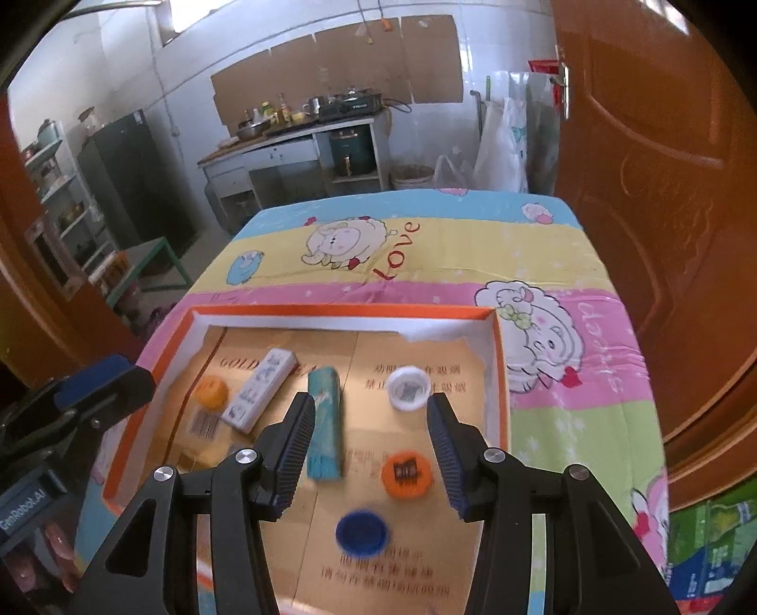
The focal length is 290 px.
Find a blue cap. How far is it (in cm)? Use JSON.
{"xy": [361, 530], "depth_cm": 13.6}
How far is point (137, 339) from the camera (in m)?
0.295
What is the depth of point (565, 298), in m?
0.238
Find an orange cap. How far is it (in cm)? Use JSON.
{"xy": [406, 472], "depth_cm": 15.3}
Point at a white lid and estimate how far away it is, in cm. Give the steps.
Location: (408, 385)
Opposite edges: (385, 388), (431, 388)
Size in the image = 431 − 385 = 46 px
Actual size ≈ 3.1 cm
Distance from the camera = focal length × actual size ÷ size in the image = 290 × 3.1 ÷ 46 = 19.5 cm
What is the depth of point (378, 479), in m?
0.165
